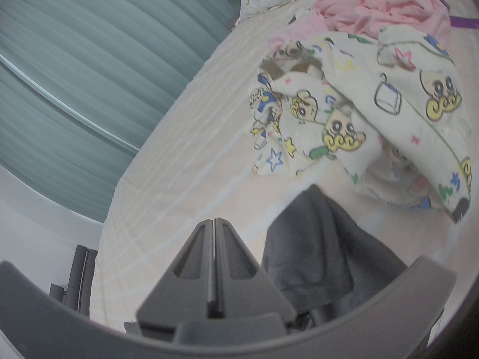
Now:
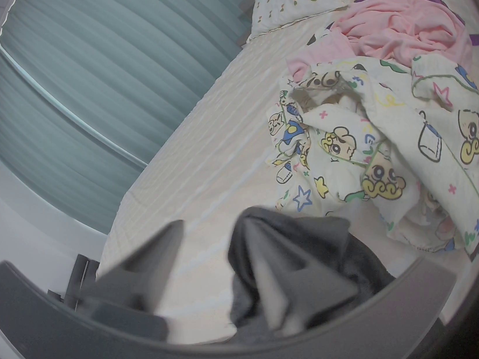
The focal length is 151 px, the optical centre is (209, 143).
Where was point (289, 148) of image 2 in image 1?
[263, 116]
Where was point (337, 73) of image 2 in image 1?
[298, 42]
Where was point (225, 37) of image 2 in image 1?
[214, 20]
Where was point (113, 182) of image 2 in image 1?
[107, 170]
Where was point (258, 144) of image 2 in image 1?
[240, 118]
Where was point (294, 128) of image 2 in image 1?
[267, 98]
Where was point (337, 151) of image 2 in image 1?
[303, 114]
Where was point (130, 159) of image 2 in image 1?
[123, 146]
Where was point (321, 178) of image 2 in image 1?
[289, 139]
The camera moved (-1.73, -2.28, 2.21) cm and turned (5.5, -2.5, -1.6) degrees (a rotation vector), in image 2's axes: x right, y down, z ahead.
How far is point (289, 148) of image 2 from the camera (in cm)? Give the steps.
Same point in image 1: (263, 116)
Lens distortion: too large to triangulate
Estimated depth: about 17.5 cm
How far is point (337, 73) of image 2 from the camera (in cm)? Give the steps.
Same point in image 1: (298, 42)
Lens distortion: too large to triangulate
Estimated depth: about 10.1 cm
